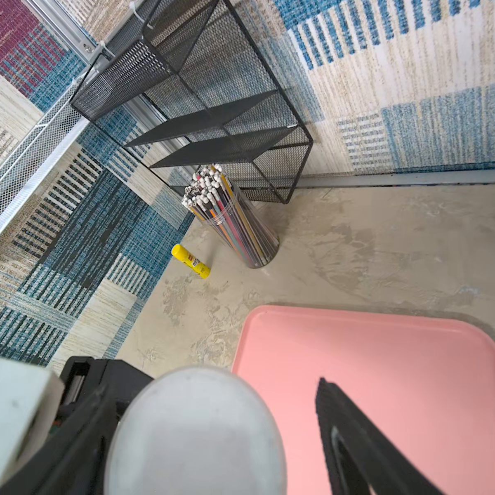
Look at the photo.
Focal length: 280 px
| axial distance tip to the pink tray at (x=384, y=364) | 17.4 centimeters |
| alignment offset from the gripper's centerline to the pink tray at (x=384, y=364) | 19.4 centimeters to the right and 17.5 centimeters down |
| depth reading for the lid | 9.2 centimeters |
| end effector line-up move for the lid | 0.8 centimeters to the left and 0.5 centimeters down |
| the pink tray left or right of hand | Right |
